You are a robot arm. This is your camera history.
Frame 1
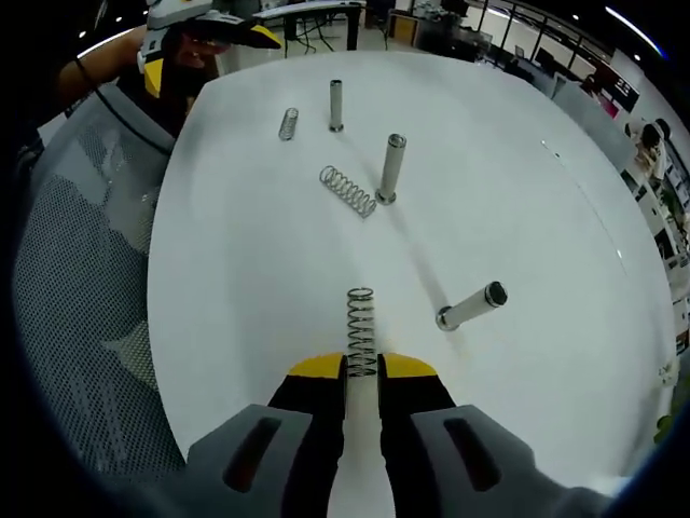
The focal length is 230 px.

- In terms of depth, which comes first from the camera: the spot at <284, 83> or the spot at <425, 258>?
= spot at <425, 258>
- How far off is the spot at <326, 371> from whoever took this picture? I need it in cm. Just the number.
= 9.0
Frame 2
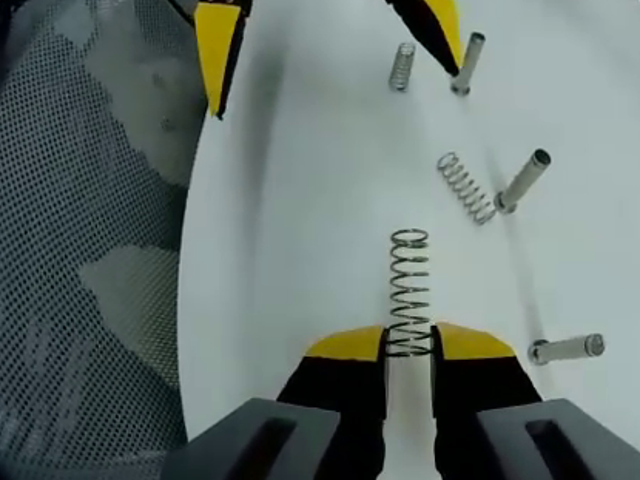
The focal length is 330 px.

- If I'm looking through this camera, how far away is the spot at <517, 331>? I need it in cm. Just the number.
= 16.4
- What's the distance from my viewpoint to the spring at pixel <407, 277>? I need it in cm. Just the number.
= 18.4
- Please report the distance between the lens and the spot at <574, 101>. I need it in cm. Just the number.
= 22.3
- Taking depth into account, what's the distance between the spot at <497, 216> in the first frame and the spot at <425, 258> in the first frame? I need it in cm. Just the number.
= 9.1
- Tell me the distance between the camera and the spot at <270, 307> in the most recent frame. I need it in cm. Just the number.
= 18.8
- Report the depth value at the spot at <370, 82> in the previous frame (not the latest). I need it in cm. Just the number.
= 29.9
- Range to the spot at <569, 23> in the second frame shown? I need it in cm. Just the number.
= 27.5
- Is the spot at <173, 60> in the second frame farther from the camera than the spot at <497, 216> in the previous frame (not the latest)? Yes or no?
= Yes
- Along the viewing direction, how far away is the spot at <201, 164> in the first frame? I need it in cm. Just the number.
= 19.7
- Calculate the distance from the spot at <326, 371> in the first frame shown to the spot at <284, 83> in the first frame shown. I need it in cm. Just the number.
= 42.0
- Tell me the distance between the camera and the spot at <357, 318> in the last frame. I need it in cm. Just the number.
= 18.0
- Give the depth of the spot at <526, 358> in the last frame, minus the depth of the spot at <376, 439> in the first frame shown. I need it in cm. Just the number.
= 5.8
